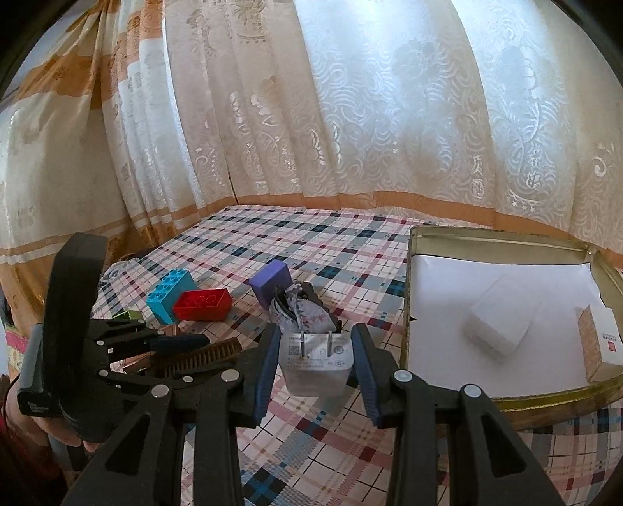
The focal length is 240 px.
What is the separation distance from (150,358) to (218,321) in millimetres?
87

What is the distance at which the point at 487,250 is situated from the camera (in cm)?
22.4

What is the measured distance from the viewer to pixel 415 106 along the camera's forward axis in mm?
280

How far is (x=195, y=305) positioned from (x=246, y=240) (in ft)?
0.611

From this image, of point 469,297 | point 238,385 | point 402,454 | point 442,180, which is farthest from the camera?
point 442,180

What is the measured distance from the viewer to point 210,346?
191 millimetres

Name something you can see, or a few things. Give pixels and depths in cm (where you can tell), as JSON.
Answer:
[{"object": "white box", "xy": [502, 323], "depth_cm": 16.1}, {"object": "gold tin box", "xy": [506, 393]}, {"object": "small carton", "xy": [602, 343]}, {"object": "white charger plug", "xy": [314, 360], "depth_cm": 12.0}]

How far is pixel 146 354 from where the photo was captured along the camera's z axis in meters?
0.178

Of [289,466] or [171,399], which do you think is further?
[289,466]

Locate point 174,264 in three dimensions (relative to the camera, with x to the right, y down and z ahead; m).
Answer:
(-0.255, -0.008, 0.383)

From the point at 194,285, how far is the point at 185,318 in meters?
0.052

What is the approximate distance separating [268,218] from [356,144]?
230 millimetres

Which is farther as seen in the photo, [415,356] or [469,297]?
[469,297]

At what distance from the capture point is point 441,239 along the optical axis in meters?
0.239

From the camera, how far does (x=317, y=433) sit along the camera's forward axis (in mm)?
130

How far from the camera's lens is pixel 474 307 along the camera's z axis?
0.605 feet

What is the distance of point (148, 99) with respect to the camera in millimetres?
477

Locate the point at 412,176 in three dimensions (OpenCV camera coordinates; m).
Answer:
(0.166, -0.155, 0.357)
